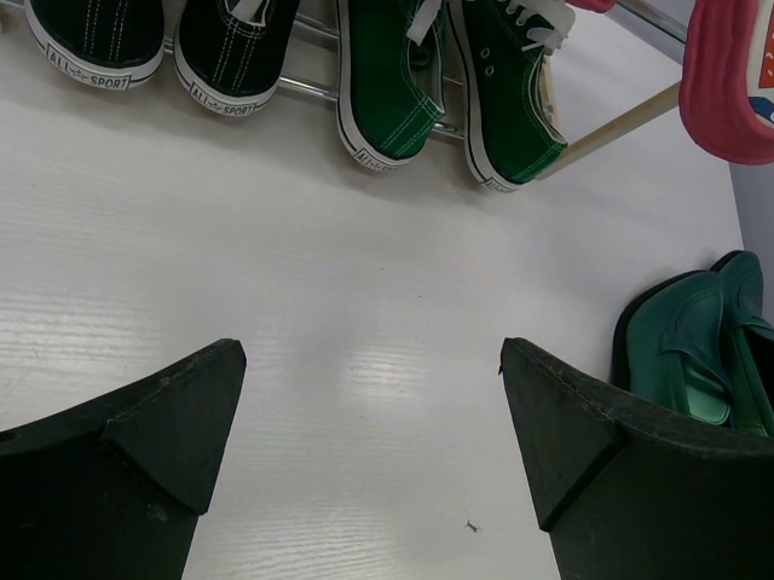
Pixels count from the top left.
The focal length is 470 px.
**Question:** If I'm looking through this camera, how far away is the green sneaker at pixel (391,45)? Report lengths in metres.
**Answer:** 0.320 m

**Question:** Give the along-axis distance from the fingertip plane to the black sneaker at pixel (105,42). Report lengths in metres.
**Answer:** 0.171 m

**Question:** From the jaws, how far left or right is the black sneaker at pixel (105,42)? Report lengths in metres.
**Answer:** 0.140 m left

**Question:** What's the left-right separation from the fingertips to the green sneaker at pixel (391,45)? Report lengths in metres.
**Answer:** 0.007 m right

